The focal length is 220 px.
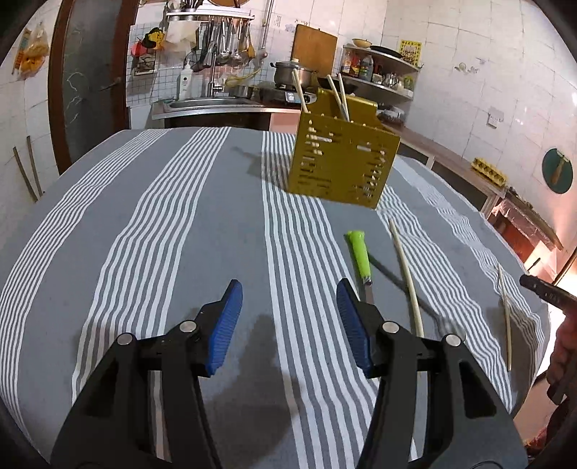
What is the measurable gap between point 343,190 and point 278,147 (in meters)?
0.233

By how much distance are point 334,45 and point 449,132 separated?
1284 millimetres

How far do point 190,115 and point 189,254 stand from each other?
968 mm

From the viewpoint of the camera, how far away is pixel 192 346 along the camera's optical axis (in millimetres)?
67

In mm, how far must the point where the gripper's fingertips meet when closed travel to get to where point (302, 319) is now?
66

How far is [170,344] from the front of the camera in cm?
6.3

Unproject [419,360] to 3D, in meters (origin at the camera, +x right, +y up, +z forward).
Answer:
(0.048, -0.047, 0.060)

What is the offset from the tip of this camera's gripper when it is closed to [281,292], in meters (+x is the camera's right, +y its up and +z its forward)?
(-0.006, -0.023, 0.069)

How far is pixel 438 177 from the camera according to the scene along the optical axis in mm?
592

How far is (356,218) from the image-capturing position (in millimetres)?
318

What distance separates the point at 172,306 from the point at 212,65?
1.486m

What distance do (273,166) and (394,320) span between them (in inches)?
13.24

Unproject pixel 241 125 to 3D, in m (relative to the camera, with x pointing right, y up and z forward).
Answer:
(-0.262, 0.579, 1.118)

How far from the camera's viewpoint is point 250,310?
17.9 cm

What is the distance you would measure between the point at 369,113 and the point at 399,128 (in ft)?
5.001

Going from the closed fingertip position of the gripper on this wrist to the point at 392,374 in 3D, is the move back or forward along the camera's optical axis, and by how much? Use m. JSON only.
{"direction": "back", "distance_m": 0.079}

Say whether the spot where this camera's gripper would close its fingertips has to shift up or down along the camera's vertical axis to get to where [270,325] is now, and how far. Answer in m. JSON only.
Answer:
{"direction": "down", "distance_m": 0.043}

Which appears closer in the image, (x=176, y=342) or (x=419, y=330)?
(x=176, y=342)

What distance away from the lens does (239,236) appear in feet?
0.814

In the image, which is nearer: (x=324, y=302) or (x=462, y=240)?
(x=324, y=302)

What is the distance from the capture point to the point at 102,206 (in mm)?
238

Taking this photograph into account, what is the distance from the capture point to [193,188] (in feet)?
1.008

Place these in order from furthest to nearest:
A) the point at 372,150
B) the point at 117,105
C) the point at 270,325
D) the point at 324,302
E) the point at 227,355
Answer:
the point at 117,105 → the point at 372,150 → the point at 324,302 → the point at 270,325 → the point at 227,355

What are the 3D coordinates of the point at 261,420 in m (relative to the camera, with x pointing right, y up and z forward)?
(-0.018, -0.128, 0.108)

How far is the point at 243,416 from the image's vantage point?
4.27 inches

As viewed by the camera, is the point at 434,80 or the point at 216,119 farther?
the point at 434,80

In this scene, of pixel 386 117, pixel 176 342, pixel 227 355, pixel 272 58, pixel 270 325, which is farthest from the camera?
pixel 386 117
